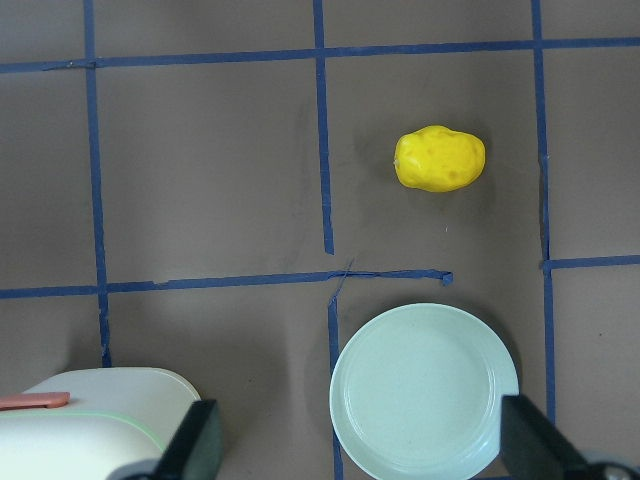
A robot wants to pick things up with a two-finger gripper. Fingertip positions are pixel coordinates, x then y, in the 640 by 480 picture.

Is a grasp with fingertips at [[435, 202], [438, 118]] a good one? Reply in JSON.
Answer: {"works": true}

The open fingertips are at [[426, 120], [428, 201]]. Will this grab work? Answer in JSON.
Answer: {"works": true}

